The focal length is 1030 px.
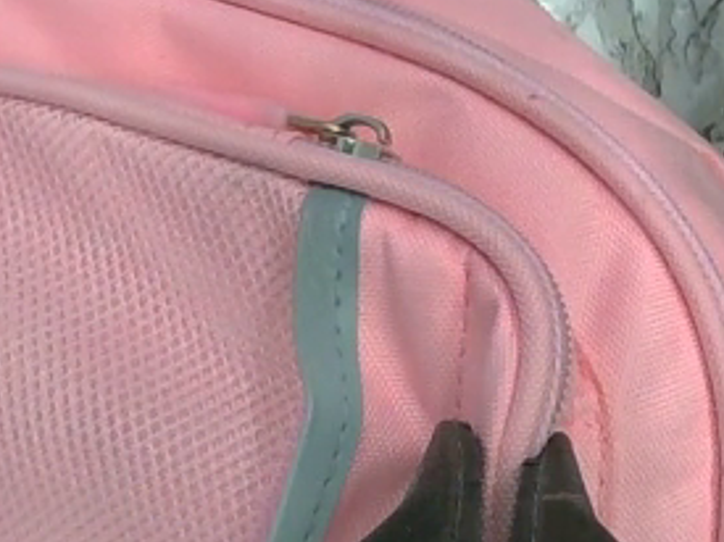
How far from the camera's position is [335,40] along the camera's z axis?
0.559 ft

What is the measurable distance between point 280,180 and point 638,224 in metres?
0.054

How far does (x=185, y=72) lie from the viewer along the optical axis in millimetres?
175

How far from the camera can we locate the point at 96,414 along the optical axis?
153 millimetres

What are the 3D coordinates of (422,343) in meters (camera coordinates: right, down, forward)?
(0.009, 0.010, 0.148)

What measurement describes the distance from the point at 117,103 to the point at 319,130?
2.9cm

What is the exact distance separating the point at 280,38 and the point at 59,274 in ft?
0.165

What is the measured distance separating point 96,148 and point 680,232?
0.286 ft

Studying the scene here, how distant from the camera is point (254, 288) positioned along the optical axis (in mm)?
153

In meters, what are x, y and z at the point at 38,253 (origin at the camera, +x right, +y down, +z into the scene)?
(-0.046, -0.002, 0.160)

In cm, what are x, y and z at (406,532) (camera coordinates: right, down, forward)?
(0.5, 2.6, 10.3)

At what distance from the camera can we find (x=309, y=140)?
6.28 inches

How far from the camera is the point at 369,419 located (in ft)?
0.480

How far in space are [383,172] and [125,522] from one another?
61 mm

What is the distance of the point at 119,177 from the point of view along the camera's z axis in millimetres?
160

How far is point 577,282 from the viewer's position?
0.151 meters

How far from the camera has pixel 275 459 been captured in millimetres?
147

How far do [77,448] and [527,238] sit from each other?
0.071 m
